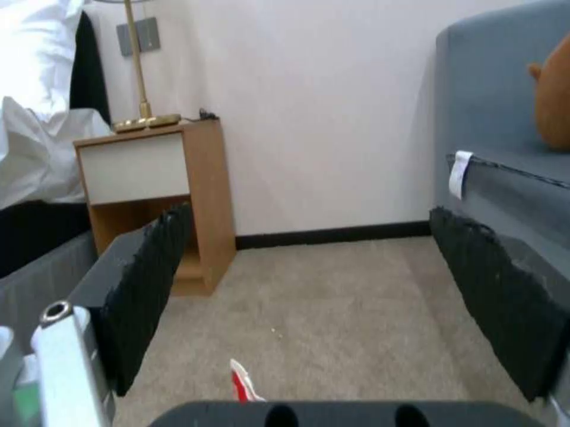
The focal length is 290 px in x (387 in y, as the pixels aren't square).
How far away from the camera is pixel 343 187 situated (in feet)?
3.888

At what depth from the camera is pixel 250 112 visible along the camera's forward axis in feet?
3.879

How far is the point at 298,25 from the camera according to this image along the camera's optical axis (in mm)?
1089

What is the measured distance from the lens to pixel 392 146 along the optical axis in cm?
112.5

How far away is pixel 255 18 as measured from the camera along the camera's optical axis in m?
1.108

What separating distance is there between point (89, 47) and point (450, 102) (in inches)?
54.80

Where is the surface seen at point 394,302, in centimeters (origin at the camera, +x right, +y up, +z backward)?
(31.9, -19.4, -84.2)

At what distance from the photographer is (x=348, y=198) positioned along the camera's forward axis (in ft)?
3.907

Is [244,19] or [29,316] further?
[244,19]

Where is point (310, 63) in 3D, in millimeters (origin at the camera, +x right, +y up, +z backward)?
(97, 436, -1110)

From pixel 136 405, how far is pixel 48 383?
2.391 feet

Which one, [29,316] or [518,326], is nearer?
[518,326]

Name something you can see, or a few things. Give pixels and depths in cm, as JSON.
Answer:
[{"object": "carton", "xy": [240, 383], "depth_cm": 57.9}]

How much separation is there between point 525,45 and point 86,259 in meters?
1.528

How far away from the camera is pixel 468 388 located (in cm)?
57.5

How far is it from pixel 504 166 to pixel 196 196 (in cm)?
82.6

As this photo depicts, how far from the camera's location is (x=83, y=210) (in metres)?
1.081

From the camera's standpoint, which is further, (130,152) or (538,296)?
(130,152)
